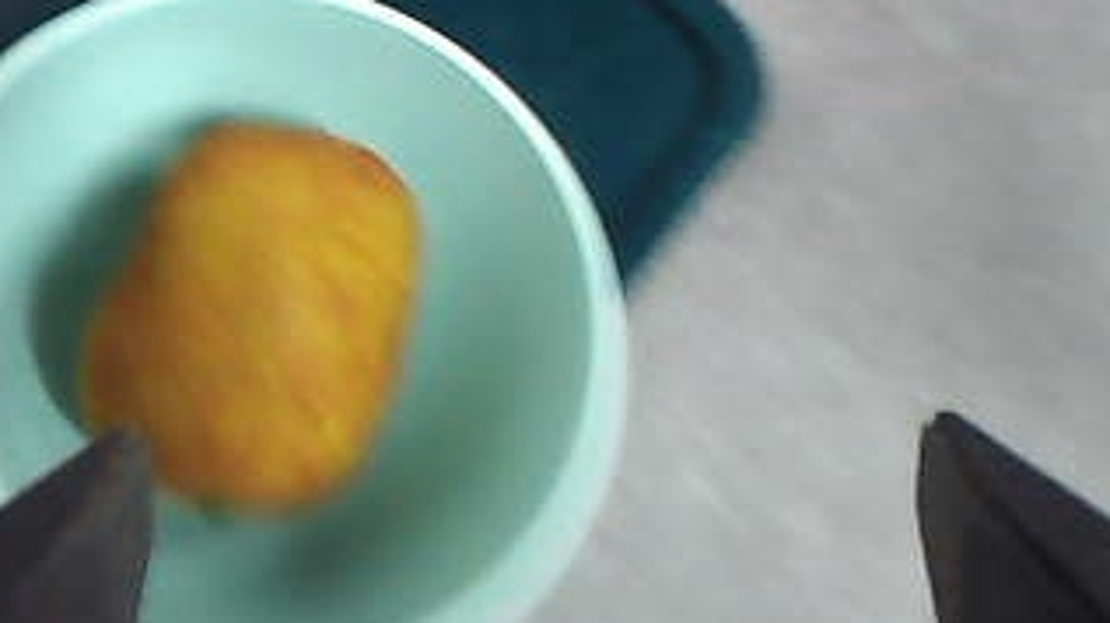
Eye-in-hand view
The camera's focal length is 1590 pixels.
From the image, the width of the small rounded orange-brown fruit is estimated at 5 centimetres.
